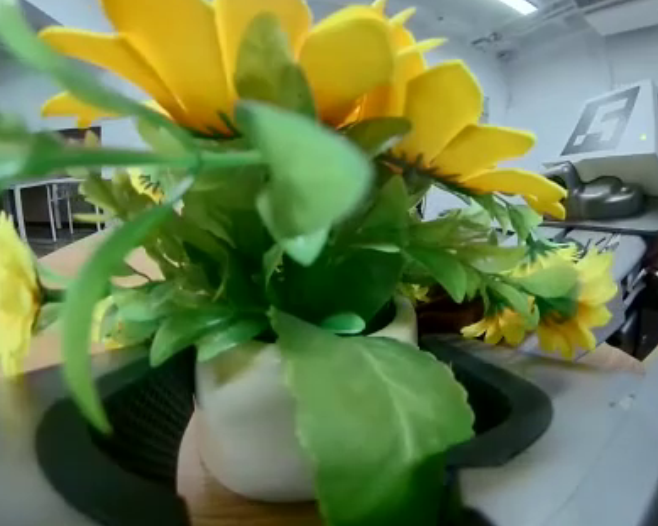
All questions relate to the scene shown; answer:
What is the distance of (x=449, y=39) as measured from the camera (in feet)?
8.810

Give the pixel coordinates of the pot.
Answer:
(244, 428)

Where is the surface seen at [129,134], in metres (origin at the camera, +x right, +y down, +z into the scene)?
(-2.342, -1.428, 2.213)

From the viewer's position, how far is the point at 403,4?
2102mm

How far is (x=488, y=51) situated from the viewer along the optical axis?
2890 mm

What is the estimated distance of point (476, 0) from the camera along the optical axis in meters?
2.004

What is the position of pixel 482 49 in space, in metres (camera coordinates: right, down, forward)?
(2.565, -3.237, 2.869)

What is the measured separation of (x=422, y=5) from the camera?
2.130 meters

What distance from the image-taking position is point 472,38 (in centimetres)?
263.7

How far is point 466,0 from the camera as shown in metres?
2.034

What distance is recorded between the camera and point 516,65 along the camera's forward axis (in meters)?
2.903
